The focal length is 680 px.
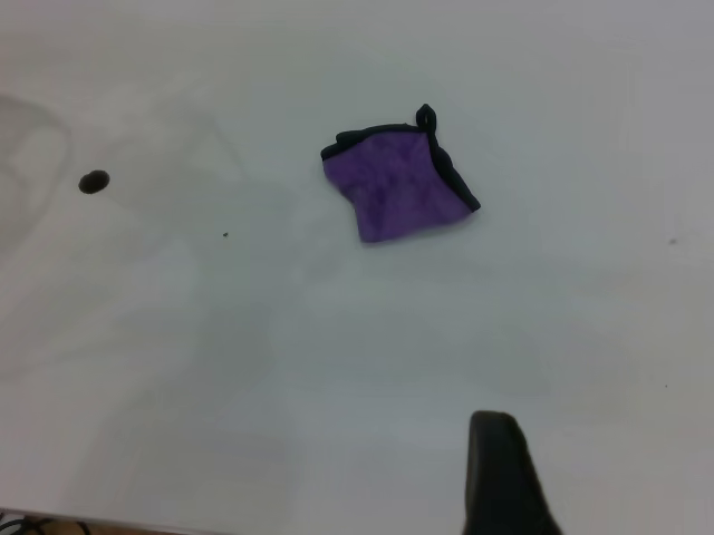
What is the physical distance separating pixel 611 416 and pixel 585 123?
0.282 metres

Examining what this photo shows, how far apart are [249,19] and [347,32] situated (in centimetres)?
11.3

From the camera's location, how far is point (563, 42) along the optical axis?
686mm

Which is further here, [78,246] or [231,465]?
[78,246]

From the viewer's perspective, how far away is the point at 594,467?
0.460 meters

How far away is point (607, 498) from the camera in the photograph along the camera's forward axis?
0.448 metres

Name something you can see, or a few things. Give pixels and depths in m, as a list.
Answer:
- purple rag (398, 192): 0.591 m

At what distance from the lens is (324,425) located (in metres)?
0.491

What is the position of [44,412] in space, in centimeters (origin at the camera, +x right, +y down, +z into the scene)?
(-23.0, 10.5, 51.4)

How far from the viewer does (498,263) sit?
21.74 inches

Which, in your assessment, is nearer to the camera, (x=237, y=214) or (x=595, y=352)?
(x=595, y=352)

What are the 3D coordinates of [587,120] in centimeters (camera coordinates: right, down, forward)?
(21.7, -14.0, 62.7)

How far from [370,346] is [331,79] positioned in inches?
11.89

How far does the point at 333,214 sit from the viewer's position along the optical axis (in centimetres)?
59.4

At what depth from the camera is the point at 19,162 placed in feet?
2.159

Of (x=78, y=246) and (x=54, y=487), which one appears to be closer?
(x=54, y=487)

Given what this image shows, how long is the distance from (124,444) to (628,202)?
1.460 feet

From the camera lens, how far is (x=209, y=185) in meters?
0.623
